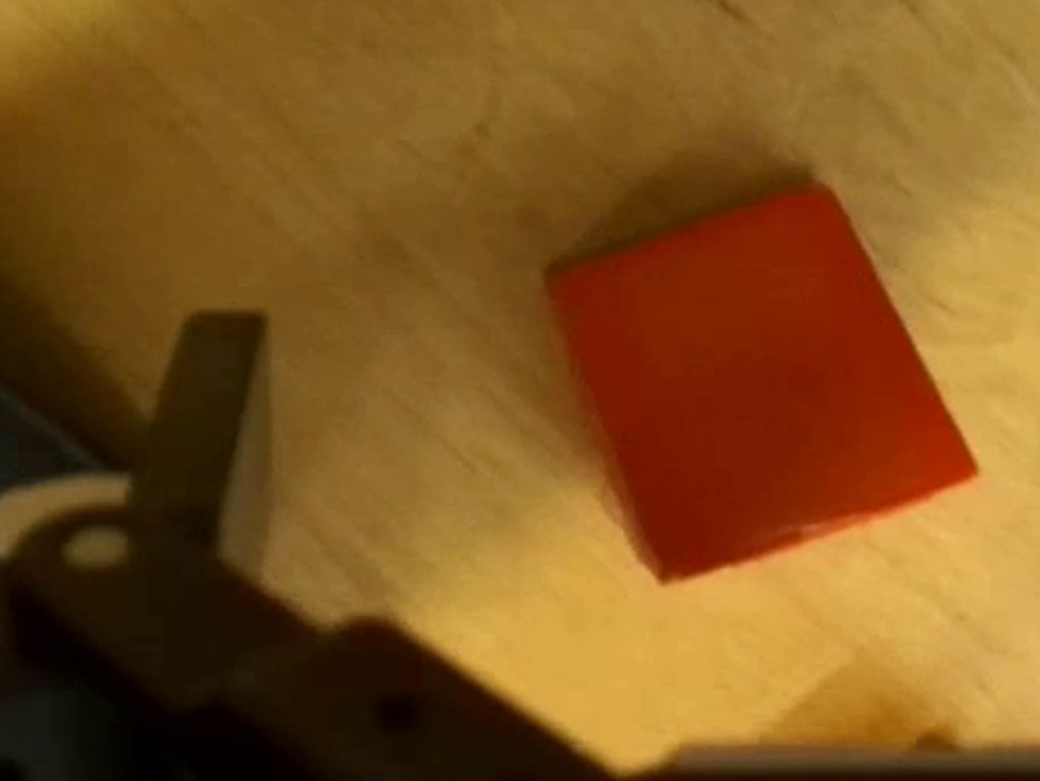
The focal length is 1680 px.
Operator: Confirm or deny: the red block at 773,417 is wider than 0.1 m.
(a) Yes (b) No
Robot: (b)
